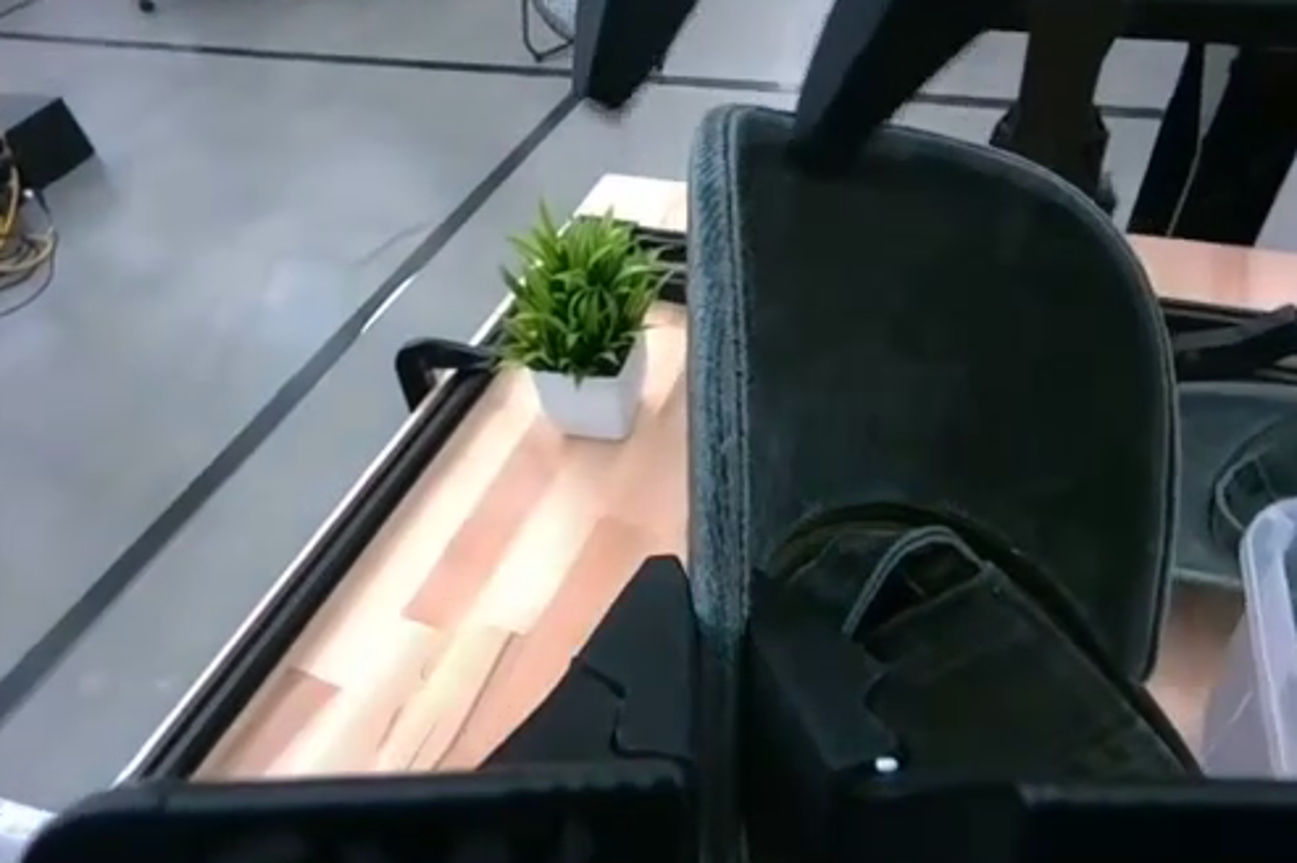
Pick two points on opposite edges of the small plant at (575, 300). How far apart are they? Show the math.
Real span ≈ 10.5 cm
Opposite edges: (552, 371), (603, 216)
Span in the image = √((603 − 552)² + (371 − 216)²) = 163 px
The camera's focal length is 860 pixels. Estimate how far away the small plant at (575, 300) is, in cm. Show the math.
Depth = focal length × real span / span in the image = 860 × 10.5 / 163 = 55.4 cm
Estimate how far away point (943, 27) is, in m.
0.118
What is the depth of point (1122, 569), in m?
0.178
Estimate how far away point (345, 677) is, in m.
0.505
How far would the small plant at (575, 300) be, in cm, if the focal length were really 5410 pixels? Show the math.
Depth = focal length × real span / span in the image = 5410 × 10.5 / 163 = 348.5 cm
